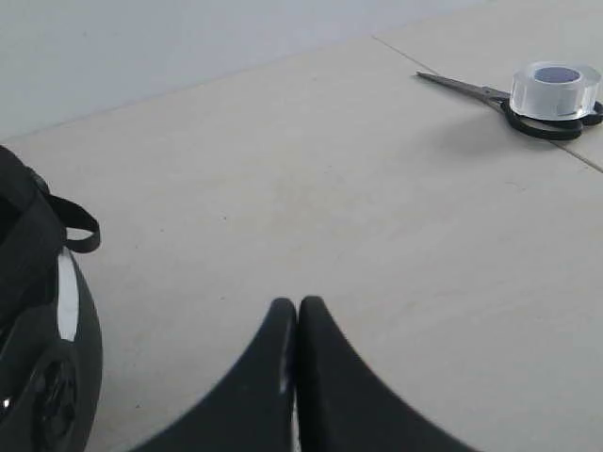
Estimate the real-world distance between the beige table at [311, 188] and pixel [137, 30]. 0.341 meters.
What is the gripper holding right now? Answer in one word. Nothing
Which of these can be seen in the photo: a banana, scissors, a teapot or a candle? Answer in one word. Scissors
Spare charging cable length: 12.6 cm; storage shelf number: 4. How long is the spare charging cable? The spare charging cable is 12.6 cm long.
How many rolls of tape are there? Just one
